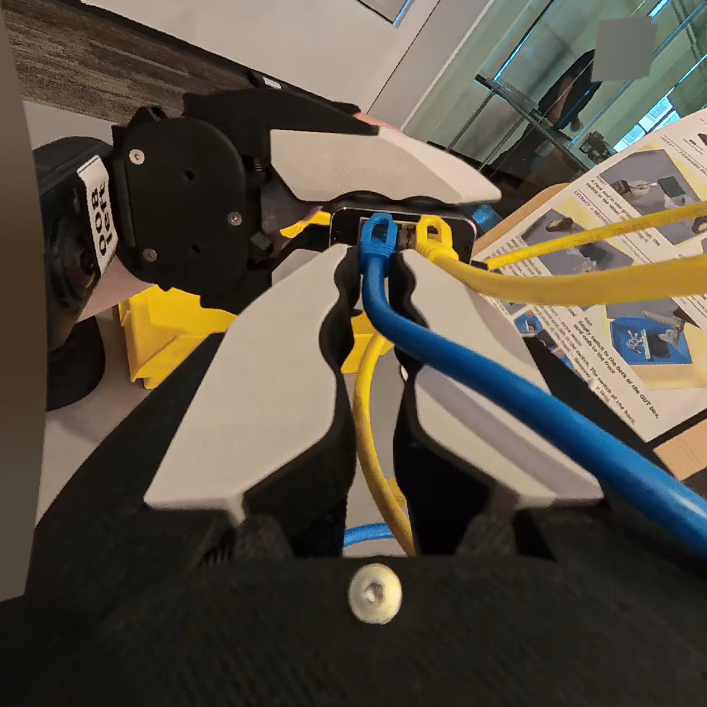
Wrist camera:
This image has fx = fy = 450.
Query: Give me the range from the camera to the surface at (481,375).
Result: 3.0 in
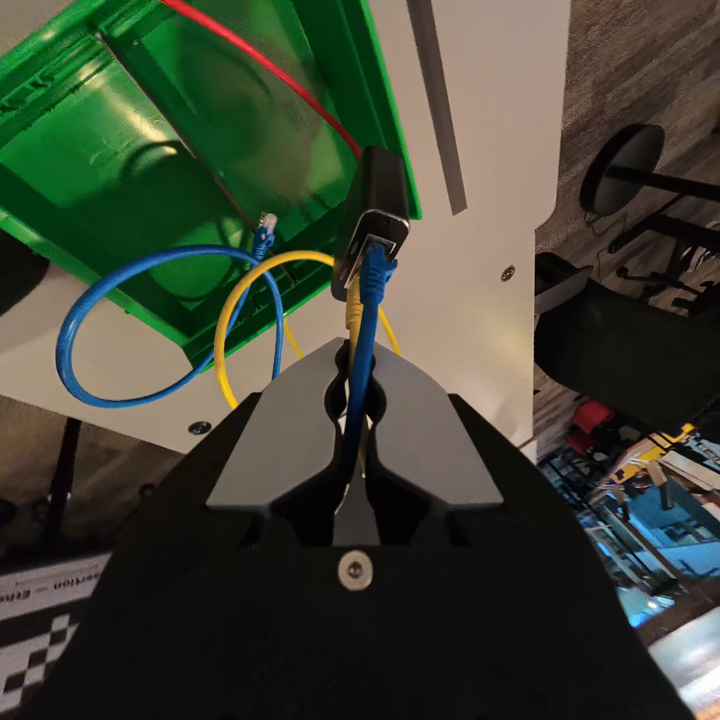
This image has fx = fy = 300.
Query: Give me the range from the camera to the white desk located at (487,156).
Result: 15.6 in
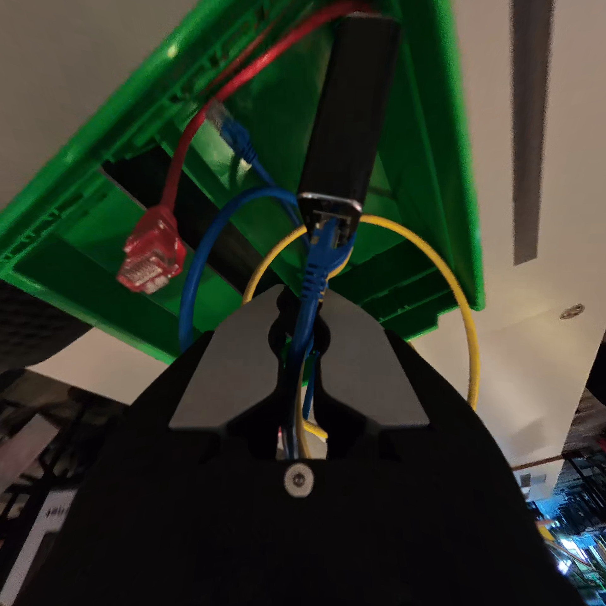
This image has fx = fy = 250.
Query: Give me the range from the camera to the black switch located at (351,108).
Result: 3.0 in
